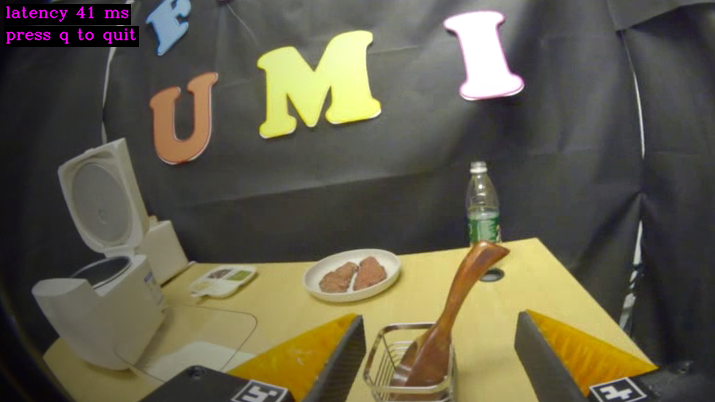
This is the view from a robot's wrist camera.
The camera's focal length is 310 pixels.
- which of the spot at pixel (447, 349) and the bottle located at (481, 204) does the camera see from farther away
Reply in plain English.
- That would be the bottle located at (481, 204).
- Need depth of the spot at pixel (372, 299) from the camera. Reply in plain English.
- That's 536 mm.
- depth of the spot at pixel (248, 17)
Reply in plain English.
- 805 mm, roughly.
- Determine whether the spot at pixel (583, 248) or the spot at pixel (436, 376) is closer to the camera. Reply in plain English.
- It looks like the spot at pixel (436, 376) is nearer.
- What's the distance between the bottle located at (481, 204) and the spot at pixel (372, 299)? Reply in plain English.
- Looks like 282 mm.
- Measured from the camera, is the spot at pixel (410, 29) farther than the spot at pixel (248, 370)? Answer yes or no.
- yes
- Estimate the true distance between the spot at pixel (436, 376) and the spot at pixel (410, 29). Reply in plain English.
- I get 885 mm.
